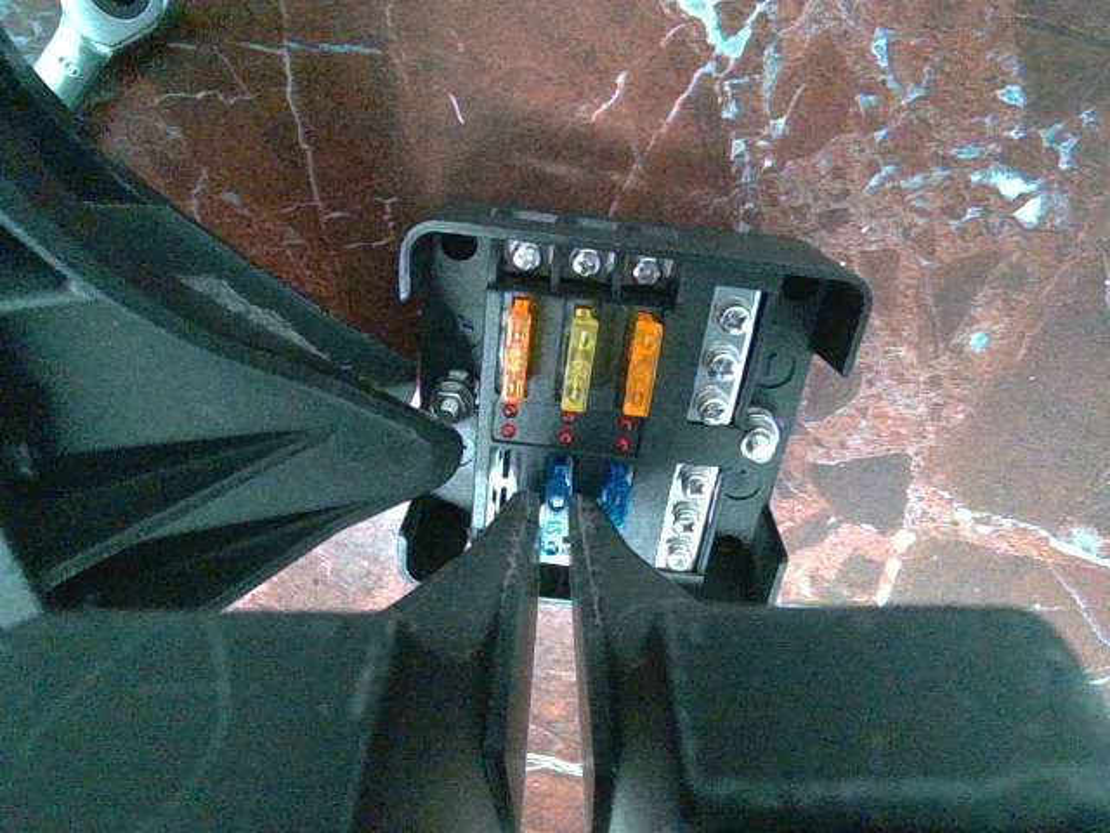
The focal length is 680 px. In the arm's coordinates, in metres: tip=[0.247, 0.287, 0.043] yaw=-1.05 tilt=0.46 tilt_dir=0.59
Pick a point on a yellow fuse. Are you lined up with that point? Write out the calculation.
Yellow fuse: at (583, 328)
Where the gripper would land: (542, 443)
Gap right in the image ≈ 0.010 m
Gap up in the image ≈ 0.040 m
Image right, in the arm's axes = (cos(yaw), sin(yaw)) = (cos(-1.05), sin(-1.05)) = (0.498, -0.867)
Image up, in the arm's axes = (-sin(yaw), cos(yaw)) = (0.867, 0.498)
Move = gap right * image right + gap up * image up = 0.010 * (0.498, -0.867) + 0.040 * (0.867, 0.498) = (0.040, 0.011) m
Goal = tip + move = (0.247, 0.287) + (0.040, 0.011) = (0.287, 0.298) m
Length of the move = sqrt(0.040^2 + 0.011^2) = 0.041 m
Lined up (within 0.02 m)? 0.041 >= 0.02, so no
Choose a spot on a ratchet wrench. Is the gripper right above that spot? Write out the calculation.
Ratchet wrench: at (101, 33)
Where the gripper would land: (542, 443)
Gap right in the image ≈ -0.084 m
Gap up in the image ≈ 0.093 m
Image right, in the arm's axes = (cos(yaw), sin(yaw)) = (cos(-1.05), sin(-1.05)) = (0.498, -0.867)
Image up, in the arm's axes = (-sin(yaw), cos(yaw)) = (0.867, 0.498)
Move = gap right * image right + gap up * image up = -0.084 * (0.498, -0.867) + 0.093 * (0.867, 0.498) = (0.039, 0.119) m
Goal = tip + move = (0.247, 0.287) + (0.039, 0.119) = (0.286, 0.406) m
Length of the move = sqrt(0.039^2 + 0.119^2) = 0.125 m
Lined up (within 0.02 m)? 0.125 >= 0.02, so no
